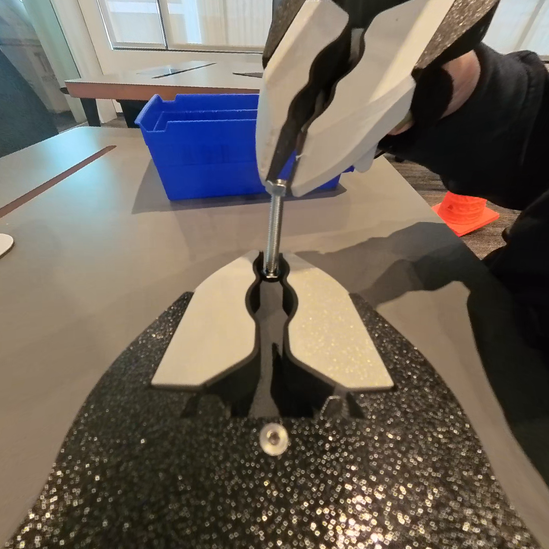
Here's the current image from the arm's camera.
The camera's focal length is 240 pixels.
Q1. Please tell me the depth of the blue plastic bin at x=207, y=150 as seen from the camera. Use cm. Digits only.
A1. 30.7

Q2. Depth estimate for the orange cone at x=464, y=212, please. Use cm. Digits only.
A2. 143.2

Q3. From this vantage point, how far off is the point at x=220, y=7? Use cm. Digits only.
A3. 281.1

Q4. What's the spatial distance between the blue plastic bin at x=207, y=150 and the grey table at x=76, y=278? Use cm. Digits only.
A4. 20.9

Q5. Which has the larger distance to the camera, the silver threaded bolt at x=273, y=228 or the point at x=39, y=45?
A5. point at x=39, y=45

